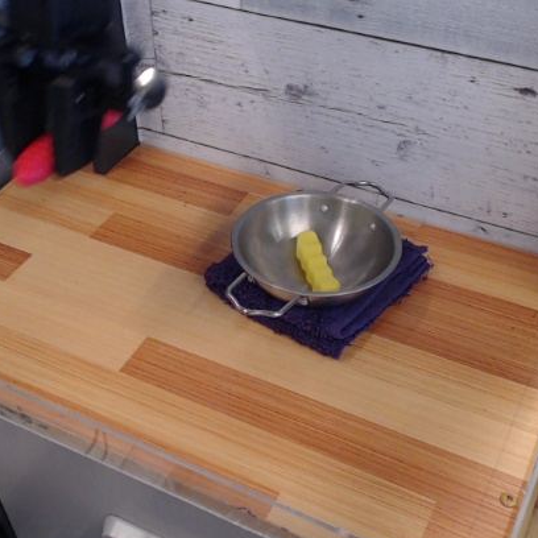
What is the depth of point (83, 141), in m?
0.40
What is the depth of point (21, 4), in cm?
35.7
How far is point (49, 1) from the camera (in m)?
0.35
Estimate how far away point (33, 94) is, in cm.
40.1
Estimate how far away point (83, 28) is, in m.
0.38
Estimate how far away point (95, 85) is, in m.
0.37
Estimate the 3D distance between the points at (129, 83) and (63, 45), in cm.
3.3
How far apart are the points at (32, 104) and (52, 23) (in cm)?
5.7
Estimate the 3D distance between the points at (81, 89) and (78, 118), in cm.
1.3
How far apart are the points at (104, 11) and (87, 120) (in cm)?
5.2
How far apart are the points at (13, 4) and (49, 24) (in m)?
0.02
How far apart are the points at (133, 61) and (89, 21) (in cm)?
4.1
